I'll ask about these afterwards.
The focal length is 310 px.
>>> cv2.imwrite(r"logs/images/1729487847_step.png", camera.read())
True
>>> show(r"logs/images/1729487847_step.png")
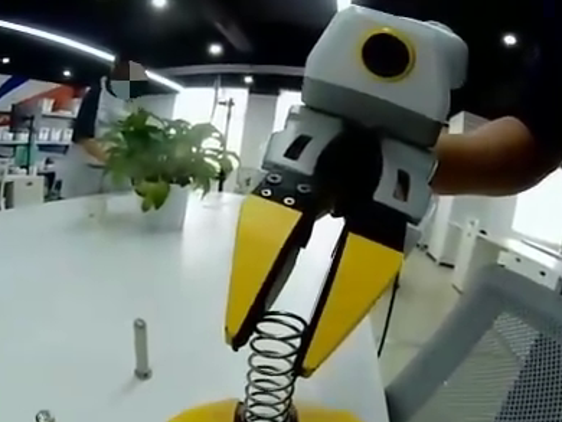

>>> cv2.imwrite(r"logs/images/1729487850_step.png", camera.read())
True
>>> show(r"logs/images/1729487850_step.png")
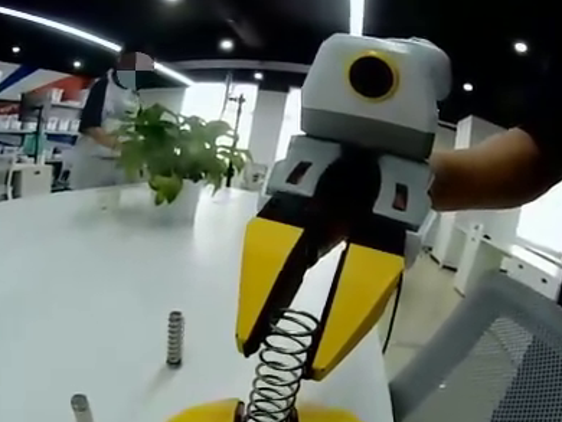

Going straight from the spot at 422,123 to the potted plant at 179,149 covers 71.2 centimeters.
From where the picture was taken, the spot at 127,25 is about 355.7 centimeters away.
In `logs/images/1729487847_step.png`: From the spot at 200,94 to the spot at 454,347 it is 590.6 centimeters.
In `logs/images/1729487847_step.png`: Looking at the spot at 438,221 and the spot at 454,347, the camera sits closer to the spot at 454,347.
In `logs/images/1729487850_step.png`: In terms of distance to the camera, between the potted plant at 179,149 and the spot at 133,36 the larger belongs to the spot at 133,36.
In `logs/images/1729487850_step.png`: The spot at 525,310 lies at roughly 20.3 centimeters from the camera.
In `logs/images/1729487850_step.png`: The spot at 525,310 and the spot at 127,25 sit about 512.1 centimeters from each other.
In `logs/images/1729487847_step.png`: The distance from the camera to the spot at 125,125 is 74.3 centimeters.
